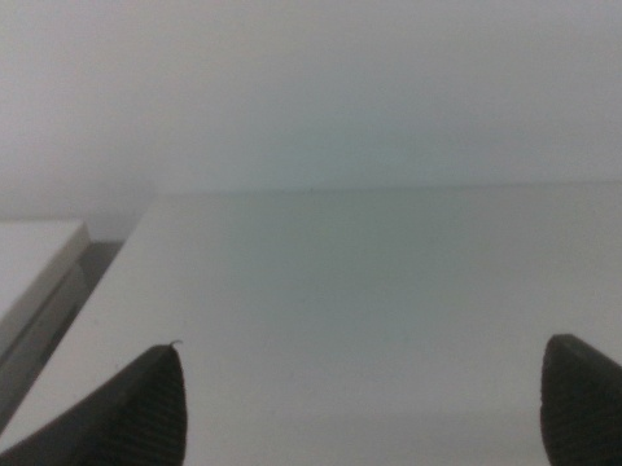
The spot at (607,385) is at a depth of 4 inches.
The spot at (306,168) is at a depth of 25 inches.
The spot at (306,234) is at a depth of 22 inches.
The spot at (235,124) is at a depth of 24 inches.
